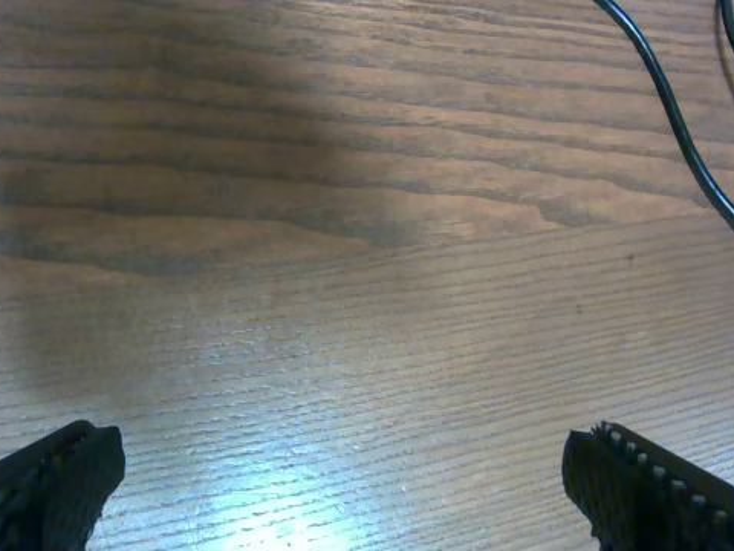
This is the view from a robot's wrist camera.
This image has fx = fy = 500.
What is the distance between the camera and point (286, 395) (cm)? A rough figure will do. Digits only. 18
What's the camera depth reading for point (384, 120) (cm)? A rough figure will do. Digits only. 19
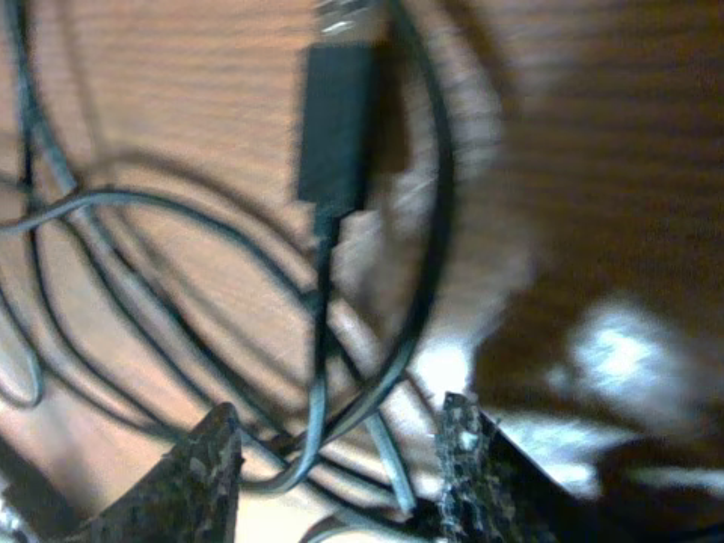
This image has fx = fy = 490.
What is the distance between the camera and point (432, 314) (cm)? A rough figure will do. Digits only. 10
What's the camera depth reading for point (33, 518) (cm)? A rough figure will do. Digits only. 37
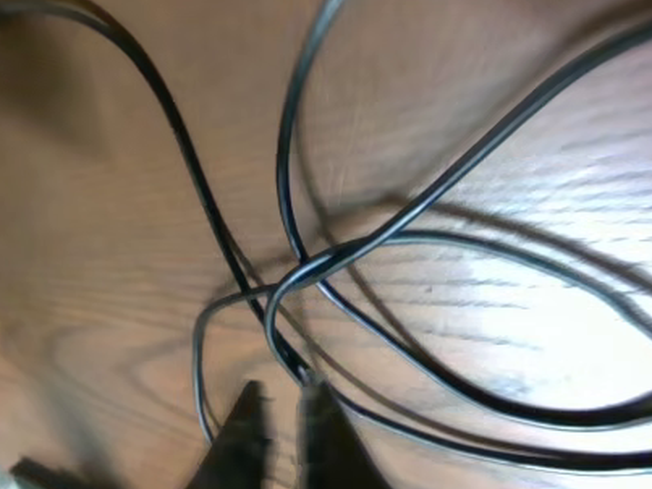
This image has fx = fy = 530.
What is the distance between the camera and point (581, 467) (cm)? A rough figure will do. Digits only. 19
What's the camera depth reading for point (424, 102) (cm)? A rough figure will do. Digits only. 17
